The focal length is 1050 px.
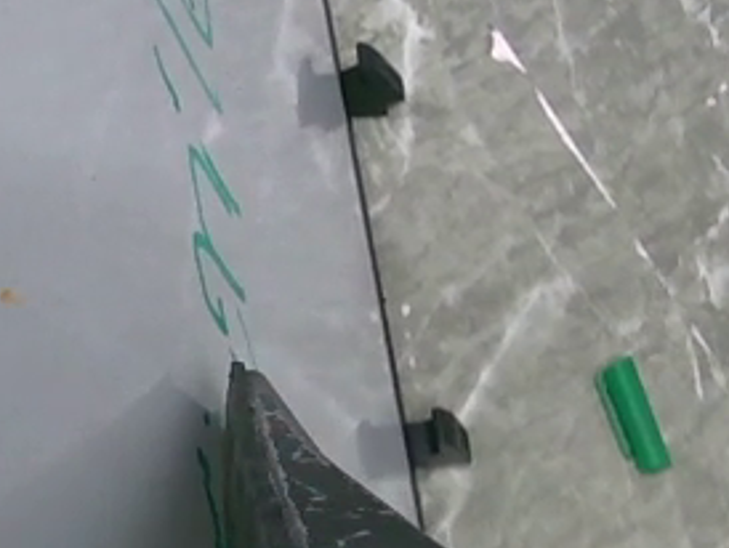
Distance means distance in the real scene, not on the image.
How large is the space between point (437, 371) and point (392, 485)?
2.06 inches

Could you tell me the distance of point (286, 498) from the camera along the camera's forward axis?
102mm

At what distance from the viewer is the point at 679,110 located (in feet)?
1.562

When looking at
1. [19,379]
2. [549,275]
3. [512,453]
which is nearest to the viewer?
[19,379]

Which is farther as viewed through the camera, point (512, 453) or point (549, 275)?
point (549, 275)

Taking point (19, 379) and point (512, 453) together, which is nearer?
point (19, 379)

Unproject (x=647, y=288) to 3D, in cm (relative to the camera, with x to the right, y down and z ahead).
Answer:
(10.8, 0.6, 43.3)

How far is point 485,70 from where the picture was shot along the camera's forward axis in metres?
0.467

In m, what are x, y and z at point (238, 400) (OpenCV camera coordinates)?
(-0.018, 0.018, 0.147)

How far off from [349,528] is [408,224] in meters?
0.334

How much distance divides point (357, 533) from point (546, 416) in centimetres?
31.6

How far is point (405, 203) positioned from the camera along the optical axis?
430 millimetres

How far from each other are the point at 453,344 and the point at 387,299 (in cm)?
3.0

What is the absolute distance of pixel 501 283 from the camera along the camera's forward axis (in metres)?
0.422

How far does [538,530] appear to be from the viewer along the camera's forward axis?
0.381 m

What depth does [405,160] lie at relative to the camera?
439mm

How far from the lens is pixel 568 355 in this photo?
0.414 metres

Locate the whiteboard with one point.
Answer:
(91, 240)
